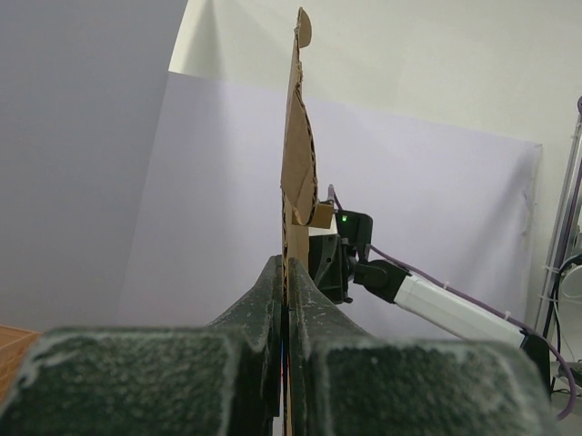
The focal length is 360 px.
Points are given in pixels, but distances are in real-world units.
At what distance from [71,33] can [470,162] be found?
36.51 inches

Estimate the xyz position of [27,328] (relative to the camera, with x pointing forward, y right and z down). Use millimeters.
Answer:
(715, -533, 220)

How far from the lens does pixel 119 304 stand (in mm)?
974

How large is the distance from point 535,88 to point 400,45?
1.209ft

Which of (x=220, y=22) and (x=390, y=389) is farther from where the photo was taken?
(x=220, y=22)

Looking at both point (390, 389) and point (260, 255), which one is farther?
point (260, 255)

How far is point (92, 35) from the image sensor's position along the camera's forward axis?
710 mm

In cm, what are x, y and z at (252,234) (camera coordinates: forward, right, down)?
(92.1, -9.7, 3.7)

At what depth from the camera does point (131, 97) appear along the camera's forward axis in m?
0.847

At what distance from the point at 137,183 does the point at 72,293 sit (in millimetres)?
311

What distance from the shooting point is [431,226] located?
2.921 ft

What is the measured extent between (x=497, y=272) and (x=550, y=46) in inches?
24.25

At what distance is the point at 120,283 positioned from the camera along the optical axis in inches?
37.78

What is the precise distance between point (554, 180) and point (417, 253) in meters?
0.404

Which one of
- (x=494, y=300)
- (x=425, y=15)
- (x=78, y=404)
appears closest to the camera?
(x=78, y=404)

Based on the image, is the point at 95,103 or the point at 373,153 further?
the point at 373,153

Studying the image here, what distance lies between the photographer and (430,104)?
0.944 meters

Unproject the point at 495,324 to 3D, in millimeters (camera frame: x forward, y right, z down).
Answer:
(503, 293, 149)

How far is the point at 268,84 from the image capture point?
976 mm

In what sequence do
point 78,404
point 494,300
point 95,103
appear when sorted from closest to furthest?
point 78,404 < point 95,103 < point 494,300

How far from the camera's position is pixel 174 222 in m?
0.957

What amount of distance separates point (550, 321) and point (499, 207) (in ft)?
0.925

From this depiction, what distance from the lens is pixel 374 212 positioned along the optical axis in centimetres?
91.0
